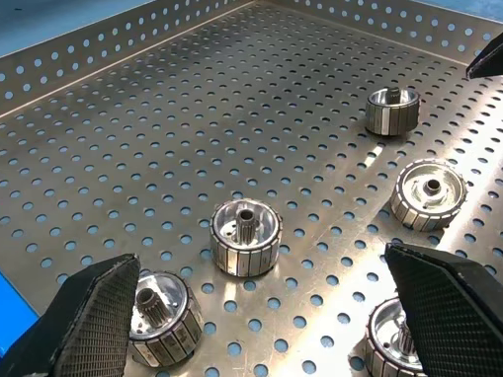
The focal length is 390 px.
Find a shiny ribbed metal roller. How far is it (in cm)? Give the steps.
Location: (392, 111)
Opposite edges: (366, 111), (418, 111)
Span in pixels = 418 − 366 = 52 px
True span ≈ 3.8 cm
Distance from the camera = focal length × true span / span in pixels = 390 × 3.8 / 52 = 28.5 cm
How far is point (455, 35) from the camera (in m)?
0.38
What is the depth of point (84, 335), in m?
0.07
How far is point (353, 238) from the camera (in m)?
0.24
